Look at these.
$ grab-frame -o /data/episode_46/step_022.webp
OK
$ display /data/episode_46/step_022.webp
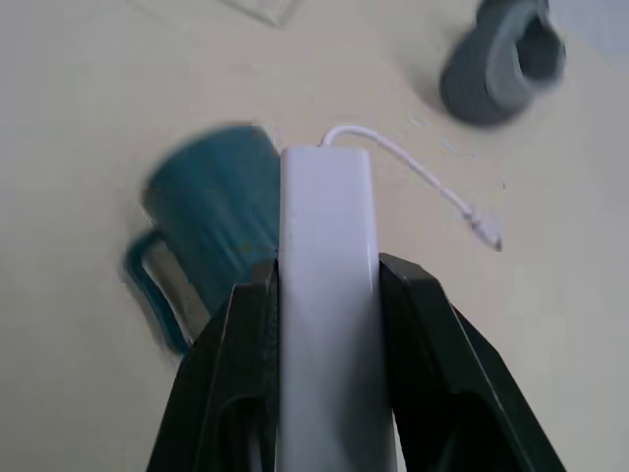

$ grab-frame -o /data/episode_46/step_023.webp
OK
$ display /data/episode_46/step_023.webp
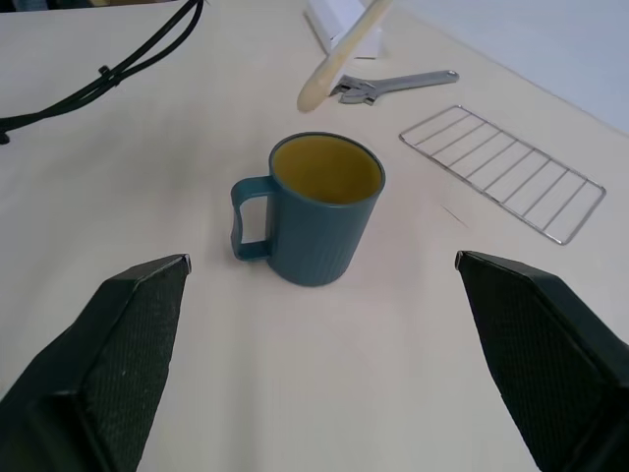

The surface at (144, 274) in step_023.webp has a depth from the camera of 81 millimeters.
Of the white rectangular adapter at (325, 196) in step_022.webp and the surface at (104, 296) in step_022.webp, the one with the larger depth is the surface at (104, 296) in step_022.webp.
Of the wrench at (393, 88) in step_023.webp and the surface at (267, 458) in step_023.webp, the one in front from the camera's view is the surface at (267, 458) in step_023.webp.
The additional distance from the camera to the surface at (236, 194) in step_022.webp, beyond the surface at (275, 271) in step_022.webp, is 97 millimeters.
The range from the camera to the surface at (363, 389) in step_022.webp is 74 millimeters.
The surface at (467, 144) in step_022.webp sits 346 millimeters from the camera.
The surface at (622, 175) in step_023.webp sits 485 millimeters from the camera.
